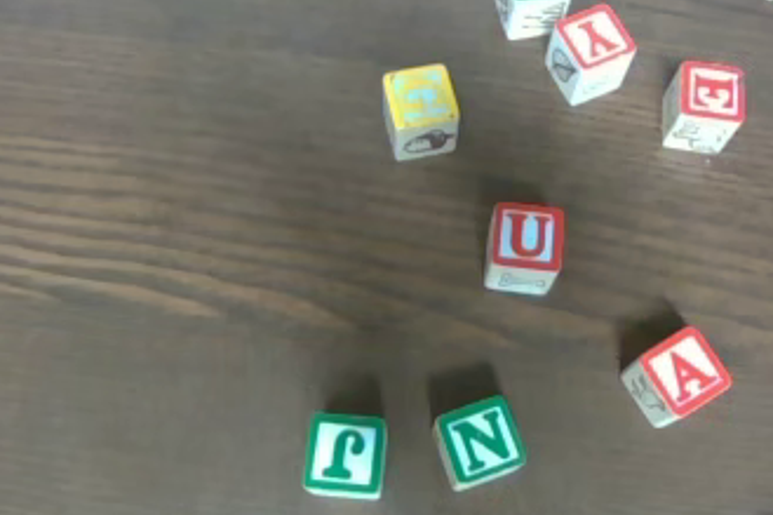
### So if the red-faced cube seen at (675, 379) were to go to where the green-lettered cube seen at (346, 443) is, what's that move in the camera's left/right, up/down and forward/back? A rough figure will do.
5 inches to the left, then 1 inch down, then 1 inch back

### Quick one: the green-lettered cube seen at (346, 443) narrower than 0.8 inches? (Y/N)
N

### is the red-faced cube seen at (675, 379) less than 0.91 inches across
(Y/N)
N

